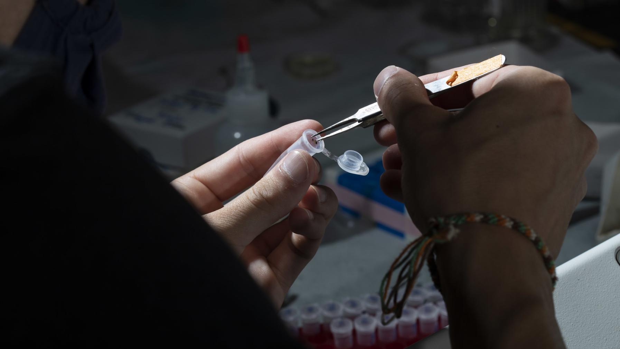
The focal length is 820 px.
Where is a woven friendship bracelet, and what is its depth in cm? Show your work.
Location: (427, 249)
Endpoints: (381, 281), (526, 225)
Size in pixels = sqrt((526 - 381)^2 + (281 - 225)^2) = 155 px
Real size ≈ 6.8 cm
Depth = focal length * real size / size in pixels = 820 * 6.8 / 155 = 36.0 cm
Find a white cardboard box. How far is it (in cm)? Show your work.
Location: (175, 127)
Endpoints: (113, 123), (220, 123)
Size in pixels = 220 - 113 = 107 px
Real size ≈ 9.3 cm
Depth = focal length * real size / size in pixels = 820 * 9.3 / 107 = 71.3 cm
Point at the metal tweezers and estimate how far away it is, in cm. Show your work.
Location: (376, 113)
Endpoints: (314, 135), (504, 62)
Size in pixels = sqrt((504 - 314)^2 + (135 - 62)^2) = 204 px
Real size ≈ 11.0 cm
Depth = focal length * real size / size in pixels = 820 * 11.0 / 204 = 44.2 cm
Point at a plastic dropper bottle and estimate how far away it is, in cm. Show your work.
Location: (243, 103)
Endpoints: (239, 142), (246, 36)
Size in pixels = sqrt((246 - 239)^2 + (142 - 36)^2) = 106 px
Real size ≈ 8.7 cm
Depth = focal length * real size / size in pixels = 820 * 8.7 / 106 = 67.3 cm
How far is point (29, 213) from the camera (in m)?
0.275
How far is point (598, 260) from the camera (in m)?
0.416
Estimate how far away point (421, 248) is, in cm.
35.3
